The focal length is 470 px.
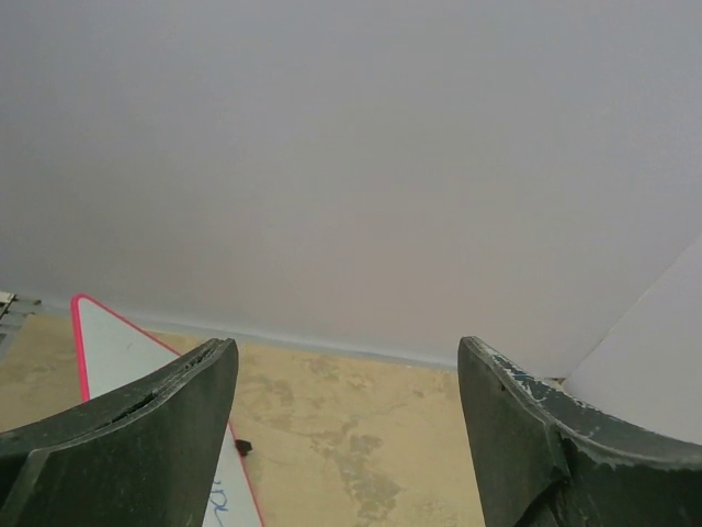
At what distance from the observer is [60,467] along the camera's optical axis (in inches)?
2.52

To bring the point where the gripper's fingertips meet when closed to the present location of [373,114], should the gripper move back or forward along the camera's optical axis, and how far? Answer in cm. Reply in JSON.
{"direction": "forward", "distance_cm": 52.3}

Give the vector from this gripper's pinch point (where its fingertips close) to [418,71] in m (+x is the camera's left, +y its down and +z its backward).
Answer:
(-0.093, -0.285, -0.488)

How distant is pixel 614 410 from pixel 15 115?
1181 millimetres

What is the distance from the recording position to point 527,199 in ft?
2.583

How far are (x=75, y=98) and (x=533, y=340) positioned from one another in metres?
0.948

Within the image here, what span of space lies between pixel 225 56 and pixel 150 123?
0.467 ft

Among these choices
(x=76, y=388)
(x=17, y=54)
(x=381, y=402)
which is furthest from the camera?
(x=381, y=402)

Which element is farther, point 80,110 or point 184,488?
point 80,110

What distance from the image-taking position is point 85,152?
672 mm

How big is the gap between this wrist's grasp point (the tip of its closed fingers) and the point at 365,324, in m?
0.798

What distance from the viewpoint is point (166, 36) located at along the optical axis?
1.924 feet

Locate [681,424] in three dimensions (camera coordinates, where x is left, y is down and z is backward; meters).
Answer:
(-0.614, 0.298, -0.837)

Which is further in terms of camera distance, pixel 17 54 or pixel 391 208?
pixel 391 208

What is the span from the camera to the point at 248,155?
0.694m

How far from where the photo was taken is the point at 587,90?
0.674 metres

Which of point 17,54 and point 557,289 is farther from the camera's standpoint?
point 557,289

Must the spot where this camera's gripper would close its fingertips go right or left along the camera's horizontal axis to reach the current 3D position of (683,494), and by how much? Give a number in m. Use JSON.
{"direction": "right", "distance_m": 0.035}

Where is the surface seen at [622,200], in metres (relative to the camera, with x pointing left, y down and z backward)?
(-0.481, -0.112, -0.811)

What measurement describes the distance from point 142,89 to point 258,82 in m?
0.150

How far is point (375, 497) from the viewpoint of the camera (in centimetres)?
73.5

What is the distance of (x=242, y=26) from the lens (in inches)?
23.02

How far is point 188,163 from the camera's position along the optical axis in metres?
0.695

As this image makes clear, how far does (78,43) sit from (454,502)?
854mm

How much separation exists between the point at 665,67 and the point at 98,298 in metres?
0.978

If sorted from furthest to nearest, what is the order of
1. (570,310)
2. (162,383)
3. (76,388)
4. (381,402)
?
(570,310)
(381,402)
(76,388)
(162,383)

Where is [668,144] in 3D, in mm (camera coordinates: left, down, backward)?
(-521, -195, -745)
